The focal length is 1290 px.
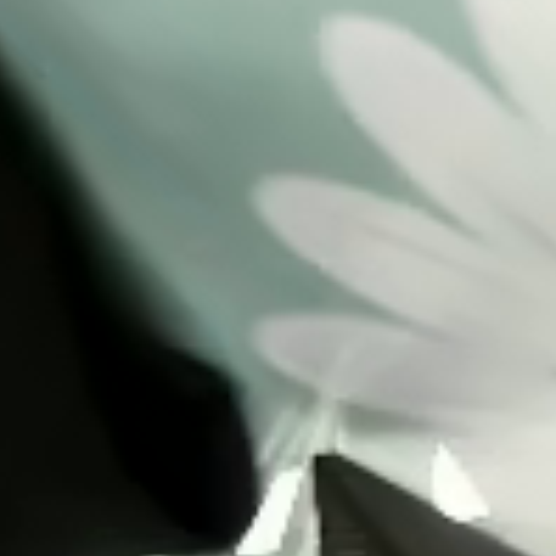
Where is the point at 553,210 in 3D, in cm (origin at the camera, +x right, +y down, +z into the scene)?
(3.0, -0.8, 15.0)

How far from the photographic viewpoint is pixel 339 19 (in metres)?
0.14

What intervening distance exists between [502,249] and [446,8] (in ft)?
0.10

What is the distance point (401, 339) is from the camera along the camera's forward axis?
167 mm

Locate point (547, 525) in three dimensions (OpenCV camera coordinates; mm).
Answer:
(34, 32, 177)

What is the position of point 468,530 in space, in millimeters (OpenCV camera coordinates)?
(24, 32, 170)

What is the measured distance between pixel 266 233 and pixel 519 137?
0.03 metres

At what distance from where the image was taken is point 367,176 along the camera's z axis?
0.15 meters

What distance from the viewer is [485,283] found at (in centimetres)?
15.8

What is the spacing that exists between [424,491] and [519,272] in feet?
0.13

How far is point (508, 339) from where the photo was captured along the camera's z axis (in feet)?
0.53

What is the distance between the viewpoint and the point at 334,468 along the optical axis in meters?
0.19

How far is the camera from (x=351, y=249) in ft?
0.53

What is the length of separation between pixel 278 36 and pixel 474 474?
6.5 centimetres

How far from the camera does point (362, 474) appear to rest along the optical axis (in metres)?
0.19

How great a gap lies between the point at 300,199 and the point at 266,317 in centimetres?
2.0

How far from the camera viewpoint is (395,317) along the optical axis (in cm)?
16.5

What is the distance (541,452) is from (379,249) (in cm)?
3.4
